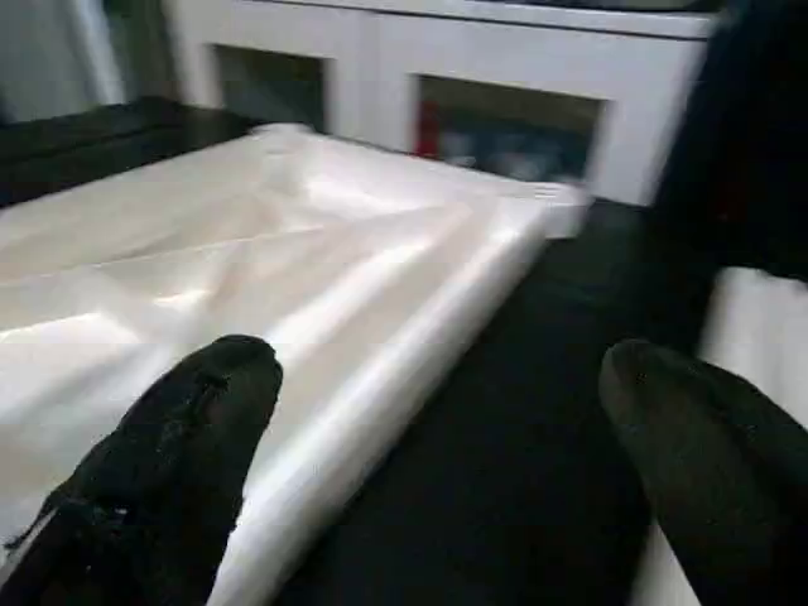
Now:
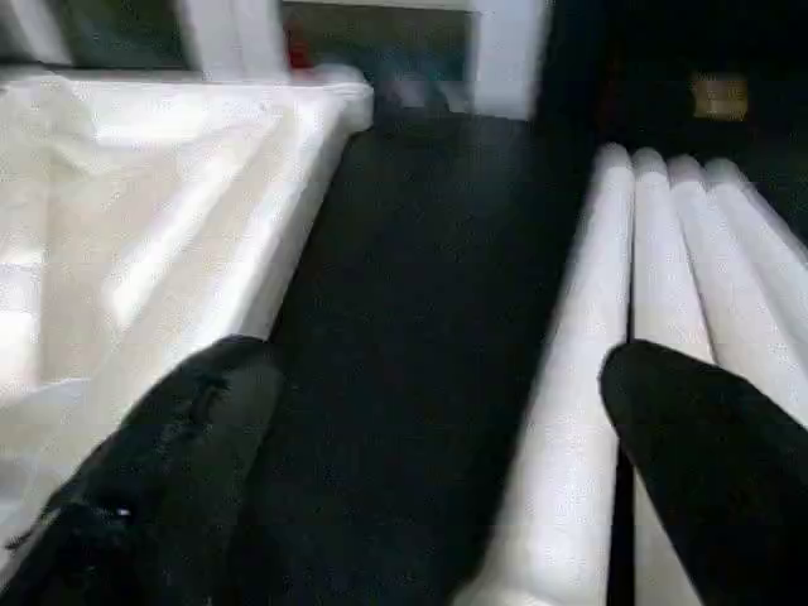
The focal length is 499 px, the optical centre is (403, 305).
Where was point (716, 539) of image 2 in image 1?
on the gripper
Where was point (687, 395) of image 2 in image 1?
on the gripper
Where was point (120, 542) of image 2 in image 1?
on the gripper
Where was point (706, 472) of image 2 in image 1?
on the gripper
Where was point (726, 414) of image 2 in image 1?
on the gripper
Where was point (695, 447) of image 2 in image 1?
on the gripper
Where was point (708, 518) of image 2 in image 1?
on the gripper
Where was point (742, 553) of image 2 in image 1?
on the gripper
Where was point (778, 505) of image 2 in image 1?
on the gripper
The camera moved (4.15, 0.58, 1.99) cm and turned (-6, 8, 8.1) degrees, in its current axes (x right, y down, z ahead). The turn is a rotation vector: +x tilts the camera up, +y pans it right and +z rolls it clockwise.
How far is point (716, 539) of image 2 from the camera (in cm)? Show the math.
In image 1: it moves with the camera, so can't triangulate
Depth ≈ 7.2 cm
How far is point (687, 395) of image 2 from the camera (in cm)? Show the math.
In image 1: it moves with the camera, so can't triangulate
Depth ≈ 7.9 cm
